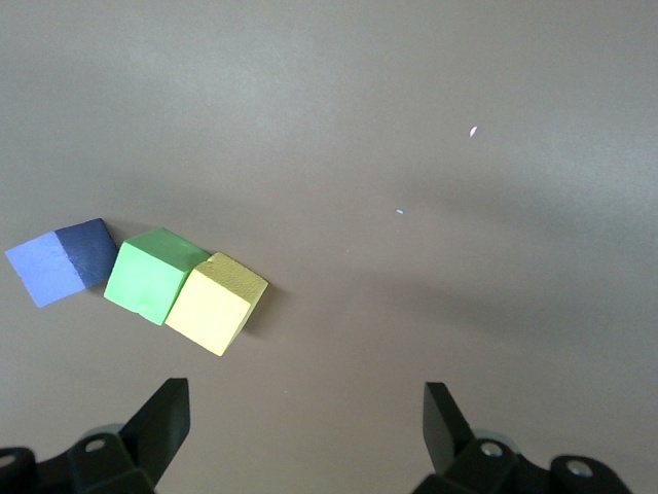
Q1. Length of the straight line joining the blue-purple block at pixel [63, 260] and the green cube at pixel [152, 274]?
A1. Approx. 8.7 centimeters

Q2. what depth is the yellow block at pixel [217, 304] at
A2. Approx. 34.8 centimeters

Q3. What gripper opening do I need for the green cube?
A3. Approx. 6.1 centimeters

